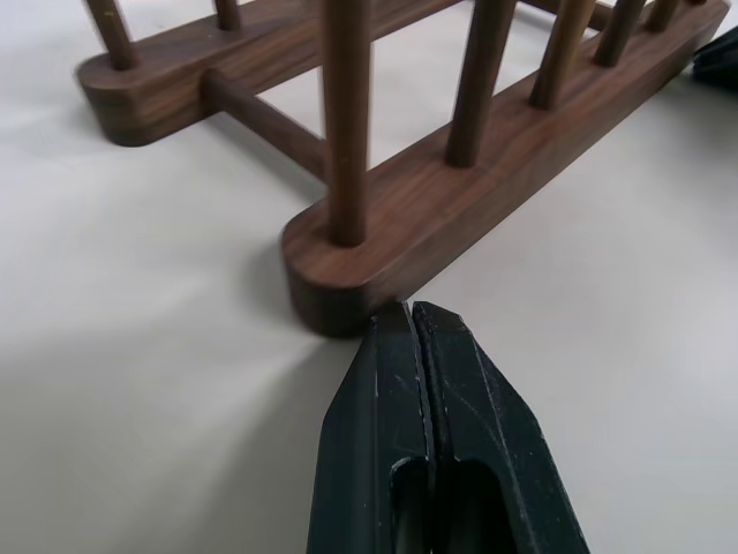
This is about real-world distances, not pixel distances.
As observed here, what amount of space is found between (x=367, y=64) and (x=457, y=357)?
0.05m

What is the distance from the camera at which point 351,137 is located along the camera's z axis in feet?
0.25

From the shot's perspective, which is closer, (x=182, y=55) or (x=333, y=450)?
(x=333, y=450)

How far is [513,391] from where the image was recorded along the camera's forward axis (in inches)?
2.69

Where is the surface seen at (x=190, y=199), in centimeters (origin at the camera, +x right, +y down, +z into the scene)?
(-5.0, -2.3, 12.8)

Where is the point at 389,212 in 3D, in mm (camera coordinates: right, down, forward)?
(4, -15, 102)

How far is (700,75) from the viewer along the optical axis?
0.599 ft

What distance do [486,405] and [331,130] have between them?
50mm

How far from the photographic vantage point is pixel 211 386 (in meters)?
0.09

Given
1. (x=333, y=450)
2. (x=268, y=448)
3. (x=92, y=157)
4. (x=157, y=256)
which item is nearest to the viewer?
(x=333, y=450)

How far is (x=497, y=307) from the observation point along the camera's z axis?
0.11 m

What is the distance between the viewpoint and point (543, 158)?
0.12 metres

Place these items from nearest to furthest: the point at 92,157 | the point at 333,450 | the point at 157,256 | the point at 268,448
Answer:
the point at 333,450, the point at 268,448, the point at 157,256, the point at 92,157

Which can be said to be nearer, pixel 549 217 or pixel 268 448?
pixel 268 448

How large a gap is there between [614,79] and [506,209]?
64 millimetres

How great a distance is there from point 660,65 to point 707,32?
4.8 cm

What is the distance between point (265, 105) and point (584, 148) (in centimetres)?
10.2

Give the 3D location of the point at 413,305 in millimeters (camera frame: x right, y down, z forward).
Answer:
(9, 5, 97)

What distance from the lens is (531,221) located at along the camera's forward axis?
0.413 ft

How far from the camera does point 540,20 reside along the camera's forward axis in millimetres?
213

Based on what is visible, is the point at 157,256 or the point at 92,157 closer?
the point at 157,256

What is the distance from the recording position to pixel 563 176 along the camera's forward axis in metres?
0.14

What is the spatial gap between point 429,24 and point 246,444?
19.9cm
